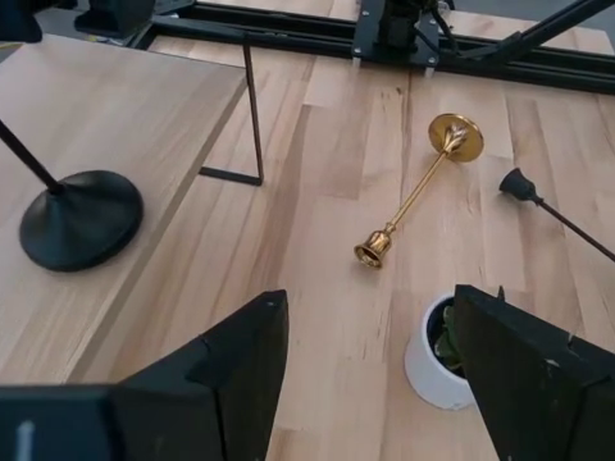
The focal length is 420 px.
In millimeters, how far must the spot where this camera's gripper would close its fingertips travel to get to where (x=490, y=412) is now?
37

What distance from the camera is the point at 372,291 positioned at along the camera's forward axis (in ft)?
1.301

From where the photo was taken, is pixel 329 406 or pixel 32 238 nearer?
pixel 32 238

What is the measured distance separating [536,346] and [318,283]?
335mm

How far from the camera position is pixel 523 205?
459mm

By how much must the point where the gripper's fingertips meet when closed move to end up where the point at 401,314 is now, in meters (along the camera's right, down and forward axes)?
(0.071, 0.059, 0.275)

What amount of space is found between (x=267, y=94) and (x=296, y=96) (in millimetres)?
40

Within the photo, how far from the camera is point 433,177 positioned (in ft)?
1.586

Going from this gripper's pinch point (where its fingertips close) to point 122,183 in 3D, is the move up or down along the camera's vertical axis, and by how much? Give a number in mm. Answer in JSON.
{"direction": "up", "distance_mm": 49}

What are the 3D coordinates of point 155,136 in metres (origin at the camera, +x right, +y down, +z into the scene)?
(-0.109, -0.068, 0.307)

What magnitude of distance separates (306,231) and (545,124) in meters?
0.367

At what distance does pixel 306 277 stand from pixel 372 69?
354mm

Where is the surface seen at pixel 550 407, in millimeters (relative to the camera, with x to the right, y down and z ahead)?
(39, 29, 64)

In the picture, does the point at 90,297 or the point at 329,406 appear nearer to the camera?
the point at 90,297

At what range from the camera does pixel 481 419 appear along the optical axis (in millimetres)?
329

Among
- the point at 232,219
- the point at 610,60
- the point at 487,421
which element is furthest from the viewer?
the point at 610,60

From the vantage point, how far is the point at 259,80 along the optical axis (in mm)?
581

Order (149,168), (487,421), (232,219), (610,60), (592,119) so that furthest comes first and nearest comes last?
(610,60) > (592,119) > (232,219) > (149,168) > (487,421)

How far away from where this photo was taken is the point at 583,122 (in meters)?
0.544

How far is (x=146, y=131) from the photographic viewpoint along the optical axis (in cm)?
31.0

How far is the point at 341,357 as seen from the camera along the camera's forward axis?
1.180ft

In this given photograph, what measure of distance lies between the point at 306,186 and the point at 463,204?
179mm

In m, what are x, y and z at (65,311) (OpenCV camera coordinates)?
(-0.129, 0.044, 0.229)

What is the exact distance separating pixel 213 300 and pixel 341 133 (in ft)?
0.862

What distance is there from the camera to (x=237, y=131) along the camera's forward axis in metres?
0.522

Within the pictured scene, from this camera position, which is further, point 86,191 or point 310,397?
point 310,397

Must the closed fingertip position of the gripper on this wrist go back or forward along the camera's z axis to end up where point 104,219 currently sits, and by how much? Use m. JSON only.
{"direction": "forward", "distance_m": 0.127}
